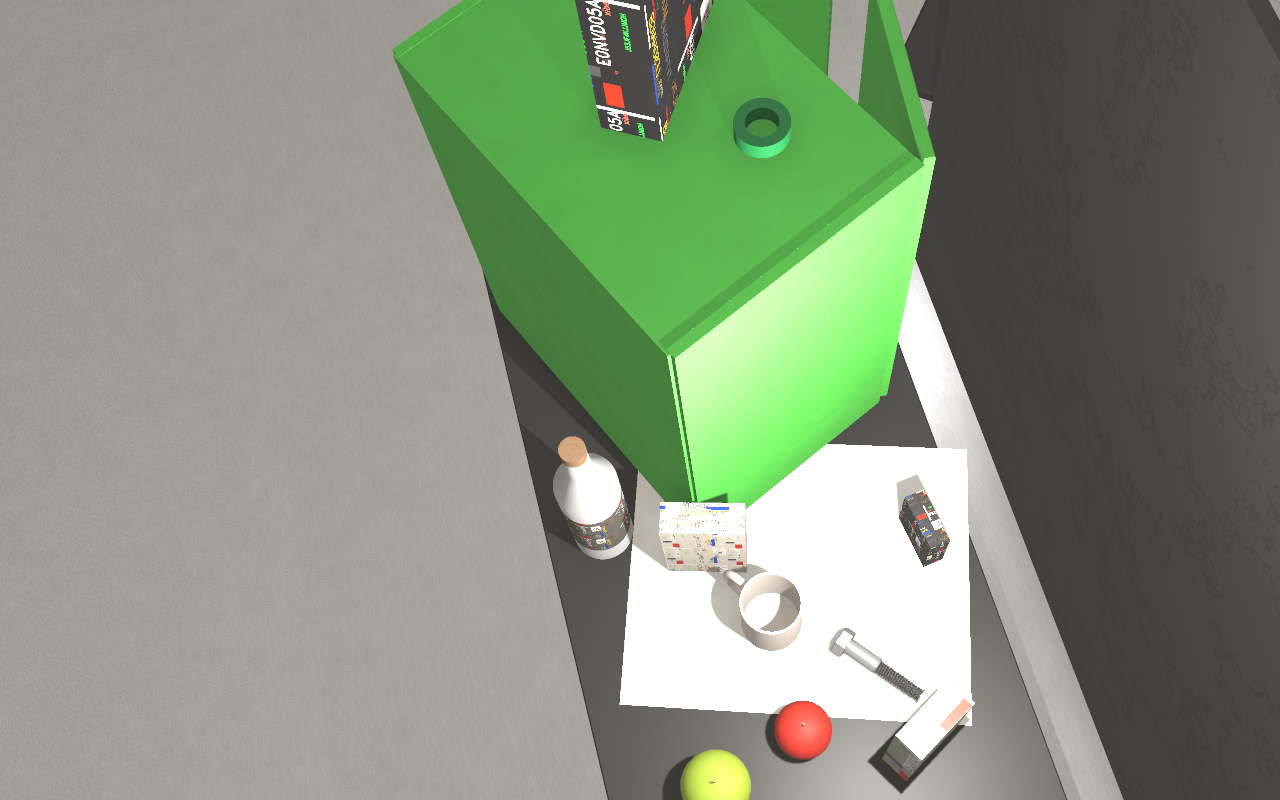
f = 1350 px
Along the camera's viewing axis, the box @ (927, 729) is 4.7 ft out.
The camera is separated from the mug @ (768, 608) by 5.5 ft.
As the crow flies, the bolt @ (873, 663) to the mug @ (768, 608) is 0.5 ft.
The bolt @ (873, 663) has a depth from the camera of 5.3 ft.
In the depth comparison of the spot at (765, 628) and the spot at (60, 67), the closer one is the spot at (765, 628).
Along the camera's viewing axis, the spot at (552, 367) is 5.9 ft out.
